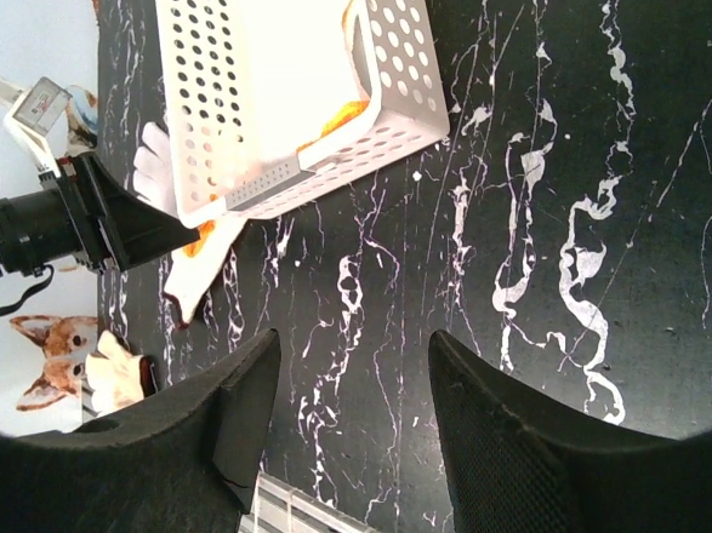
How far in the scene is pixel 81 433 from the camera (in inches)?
2.66

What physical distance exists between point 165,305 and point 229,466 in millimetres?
525

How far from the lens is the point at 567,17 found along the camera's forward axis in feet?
0.832

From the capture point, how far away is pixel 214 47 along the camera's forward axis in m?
0.422

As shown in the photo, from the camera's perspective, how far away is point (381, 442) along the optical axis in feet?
1.121

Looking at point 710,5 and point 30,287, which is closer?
point 710,5

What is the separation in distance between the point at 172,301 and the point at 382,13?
1.333ft

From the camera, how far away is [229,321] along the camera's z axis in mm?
478

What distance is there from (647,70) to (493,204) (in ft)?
0.325

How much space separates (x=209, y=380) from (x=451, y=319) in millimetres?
224

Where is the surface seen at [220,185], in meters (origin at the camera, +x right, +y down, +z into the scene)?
(-0.112, -0.067, 0.397)

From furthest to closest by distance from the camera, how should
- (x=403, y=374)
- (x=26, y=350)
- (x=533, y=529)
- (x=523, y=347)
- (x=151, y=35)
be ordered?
(x=26, y=350), (x=151, y=35), (x=403, y=374), (x=523, y=347), (x=533, y=529)

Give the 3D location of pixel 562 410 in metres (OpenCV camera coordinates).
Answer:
(0.037, 0.026, 0.083)

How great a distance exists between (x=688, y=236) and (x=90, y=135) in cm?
84.5

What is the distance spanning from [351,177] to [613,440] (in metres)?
0.300

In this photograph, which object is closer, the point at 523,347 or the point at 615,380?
the point at 615,380

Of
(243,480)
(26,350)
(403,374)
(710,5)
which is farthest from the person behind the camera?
(26,350)

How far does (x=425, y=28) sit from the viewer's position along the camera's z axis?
0.303 m

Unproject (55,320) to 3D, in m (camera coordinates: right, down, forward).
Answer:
(-0.475, 0.086, 0.749)

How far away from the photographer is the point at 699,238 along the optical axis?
0.212m

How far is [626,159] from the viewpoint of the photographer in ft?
0.766

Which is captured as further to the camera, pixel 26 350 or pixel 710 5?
pixel 26 350

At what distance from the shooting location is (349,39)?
0.333 metres
